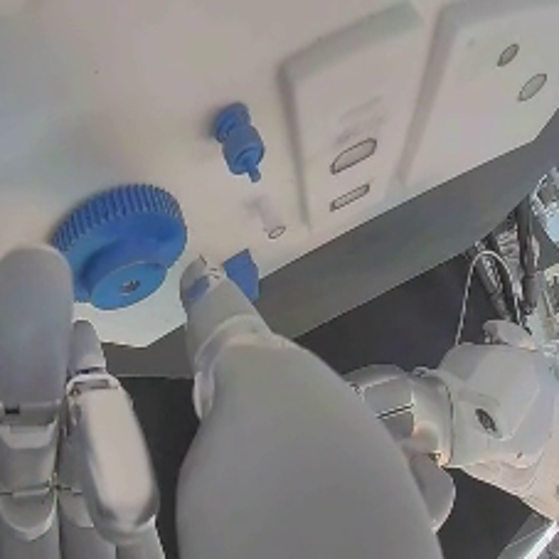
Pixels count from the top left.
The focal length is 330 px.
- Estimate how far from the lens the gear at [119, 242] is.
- around 11.7 cm
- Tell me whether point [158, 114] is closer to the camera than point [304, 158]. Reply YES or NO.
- YES
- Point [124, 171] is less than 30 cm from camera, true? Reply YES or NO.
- YES
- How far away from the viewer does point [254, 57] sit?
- around 10.1 cm
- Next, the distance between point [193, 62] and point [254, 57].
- around 2.0 cm
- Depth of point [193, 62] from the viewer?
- around 9.2 cm
